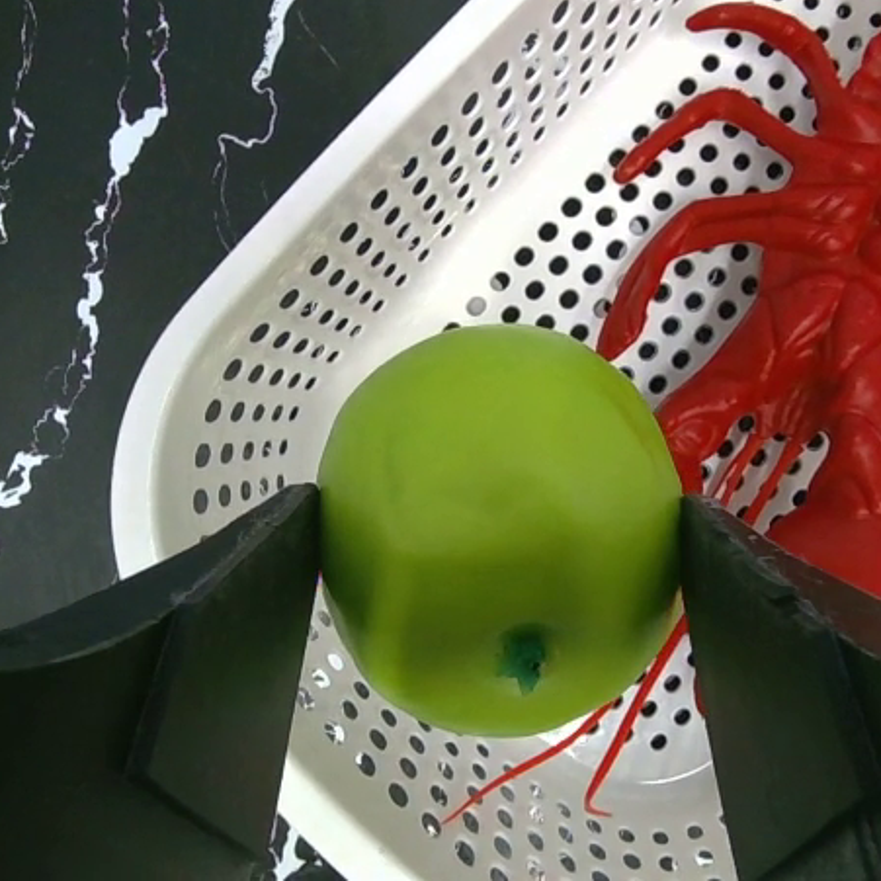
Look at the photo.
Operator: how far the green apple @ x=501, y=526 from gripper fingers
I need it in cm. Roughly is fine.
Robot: 3
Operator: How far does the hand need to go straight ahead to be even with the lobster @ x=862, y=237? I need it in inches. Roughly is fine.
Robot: 4
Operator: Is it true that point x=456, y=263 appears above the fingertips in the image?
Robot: yes
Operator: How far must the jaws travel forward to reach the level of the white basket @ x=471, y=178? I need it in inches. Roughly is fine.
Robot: 5
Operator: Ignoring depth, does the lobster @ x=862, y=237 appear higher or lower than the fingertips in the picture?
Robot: higher
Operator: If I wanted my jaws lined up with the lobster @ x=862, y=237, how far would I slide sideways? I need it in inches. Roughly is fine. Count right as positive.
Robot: +4
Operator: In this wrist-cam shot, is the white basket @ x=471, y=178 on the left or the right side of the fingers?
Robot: left
